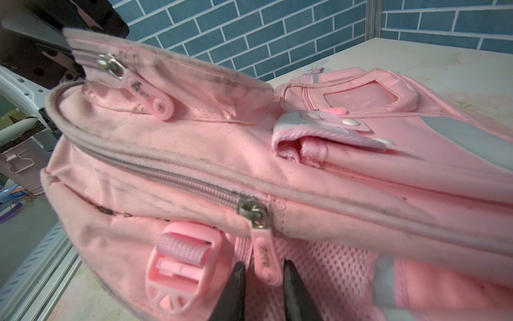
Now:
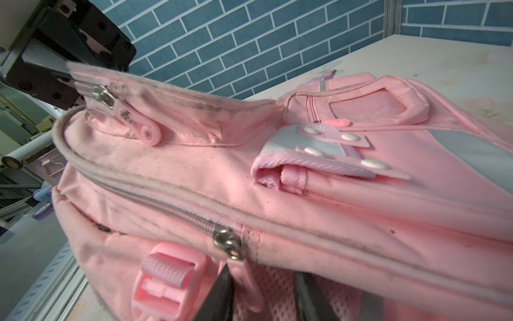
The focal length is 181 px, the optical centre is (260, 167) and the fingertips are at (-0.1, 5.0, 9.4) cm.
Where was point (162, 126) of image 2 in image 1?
[175, 100]
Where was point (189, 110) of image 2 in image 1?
[205, 84]
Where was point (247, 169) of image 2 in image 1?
[266, 144]
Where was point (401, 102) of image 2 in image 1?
[392, 93]
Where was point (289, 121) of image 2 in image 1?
[287, 109]
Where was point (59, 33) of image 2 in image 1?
[46, 0]
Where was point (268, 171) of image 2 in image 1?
[287, 146]
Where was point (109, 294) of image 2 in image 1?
[115, 278]
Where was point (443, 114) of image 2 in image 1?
[429, 104]
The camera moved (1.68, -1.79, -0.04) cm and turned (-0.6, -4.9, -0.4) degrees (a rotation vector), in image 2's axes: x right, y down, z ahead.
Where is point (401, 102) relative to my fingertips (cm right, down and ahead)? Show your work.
Same point in image 1: (392, 93)
Lens distortion: small, but non-square pixels can throw off triangulation
Depth ~ 21.2 cm
Right of the camera ~ 16.6 cm
Down from the camera ~ -7.2 cm
From the fingertips = (right, down, depth) - fingertips = (16.6, -7.2, 21.2) - (-0.1, 5.0, 9.4) = (16.7, -12.2, 11.8) cm
Between the fingers? no
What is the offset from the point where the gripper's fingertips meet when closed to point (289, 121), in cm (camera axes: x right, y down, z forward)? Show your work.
Same point in image 1: (287, 109)
Lens distortion: small, but non-square pixels can throw off triangulation
Depth ~ 24.6 cm
Right of the camera ~ 3.9 cm
Down from the camera ~ -6.0 cm
From the fingertips = (right, down, depth) - fingertips = (3.9, -6.0, 24.6) - (-0.1, 5.0, 9.4) = (4.0, -11.0, 15.2) cm
Between the fingers? no
